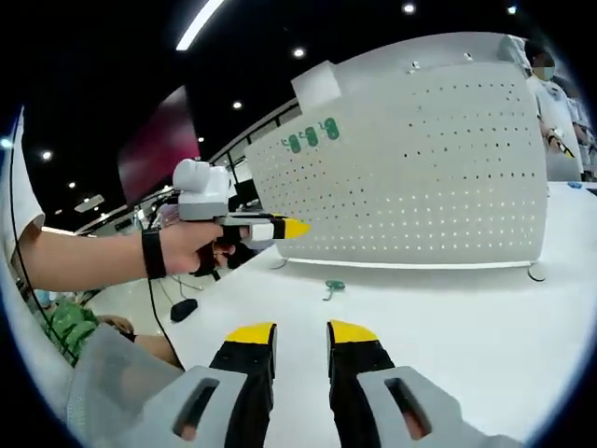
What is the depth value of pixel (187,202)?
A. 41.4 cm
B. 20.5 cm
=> B. 20.5 cm
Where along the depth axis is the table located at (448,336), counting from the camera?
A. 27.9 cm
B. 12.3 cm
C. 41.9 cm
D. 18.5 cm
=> D. 18.5 cm
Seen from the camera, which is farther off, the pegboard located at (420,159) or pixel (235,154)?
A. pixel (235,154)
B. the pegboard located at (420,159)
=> A. pixel (235,154)
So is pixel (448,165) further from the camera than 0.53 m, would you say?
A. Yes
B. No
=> B. No
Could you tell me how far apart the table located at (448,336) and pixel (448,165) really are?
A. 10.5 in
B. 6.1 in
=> A. 10.5 in
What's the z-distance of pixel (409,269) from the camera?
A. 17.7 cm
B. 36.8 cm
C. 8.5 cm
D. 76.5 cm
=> B. 36.8 cm
